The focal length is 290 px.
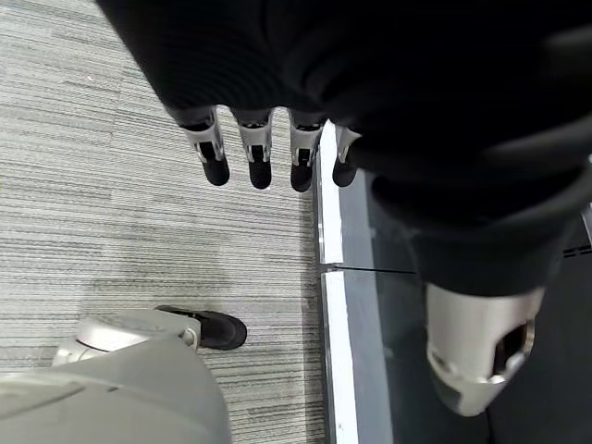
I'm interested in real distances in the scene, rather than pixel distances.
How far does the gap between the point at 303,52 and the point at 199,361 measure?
0.224 meters

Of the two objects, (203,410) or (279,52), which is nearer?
(279,52)

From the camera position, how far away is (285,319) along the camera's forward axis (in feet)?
2.041

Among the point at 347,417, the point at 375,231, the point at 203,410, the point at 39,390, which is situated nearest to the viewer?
the point at 39,390

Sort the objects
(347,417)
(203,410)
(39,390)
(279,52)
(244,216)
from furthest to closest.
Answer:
1. (244,216)
2. (347,417)
3. (203,410)
4. (39,390)
5. (279,52)

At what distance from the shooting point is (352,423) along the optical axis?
479 mm

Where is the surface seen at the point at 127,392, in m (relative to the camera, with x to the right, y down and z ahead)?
(-0.077, 0.068, 0.129)

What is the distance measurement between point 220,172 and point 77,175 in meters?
0.548

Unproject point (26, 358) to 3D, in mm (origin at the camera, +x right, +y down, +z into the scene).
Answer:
(-444, 193, 465)

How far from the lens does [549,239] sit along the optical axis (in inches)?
1.92

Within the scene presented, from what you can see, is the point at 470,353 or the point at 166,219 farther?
the point at 166,219

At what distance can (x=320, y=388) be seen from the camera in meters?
0.612

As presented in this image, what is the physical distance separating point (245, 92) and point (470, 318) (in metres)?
0.079

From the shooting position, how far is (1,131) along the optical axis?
21.07 inches

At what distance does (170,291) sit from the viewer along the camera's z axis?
22.04 inches

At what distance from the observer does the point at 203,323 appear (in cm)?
53.6

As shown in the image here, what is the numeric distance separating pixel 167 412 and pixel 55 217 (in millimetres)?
569

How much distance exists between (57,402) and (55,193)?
1.932 ft

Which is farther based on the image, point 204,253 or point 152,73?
point 204,253

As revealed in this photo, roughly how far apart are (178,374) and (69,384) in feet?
0.215

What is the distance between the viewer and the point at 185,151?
64.4 centimetres

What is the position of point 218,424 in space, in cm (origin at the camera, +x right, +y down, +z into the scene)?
(-4.6, 10.3, 16.2)

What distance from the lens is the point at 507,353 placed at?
64mm
